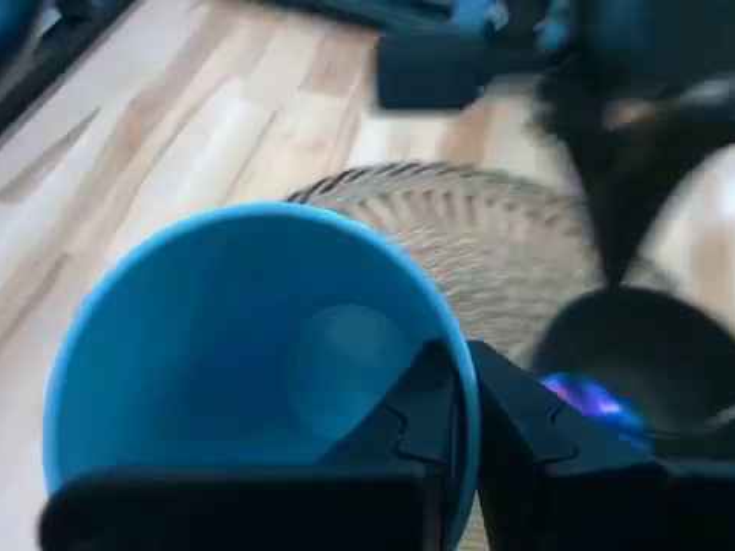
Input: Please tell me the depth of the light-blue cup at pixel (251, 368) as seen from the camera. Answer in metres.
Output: roughly 0.140 metres
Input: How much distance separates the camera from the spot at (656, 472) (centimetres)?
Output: roughly 3.4 centimetres
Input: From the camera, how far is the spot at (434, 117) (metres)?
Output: roughly 0.446 metres
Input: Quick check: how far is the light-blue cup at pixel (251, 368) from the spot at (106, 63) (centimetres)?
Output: roughly 41.8 centimetres
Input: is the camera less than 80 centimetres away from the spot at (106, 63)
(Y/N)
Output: Y
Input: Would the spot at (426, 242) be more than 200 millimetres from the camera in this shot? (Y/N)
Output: Y
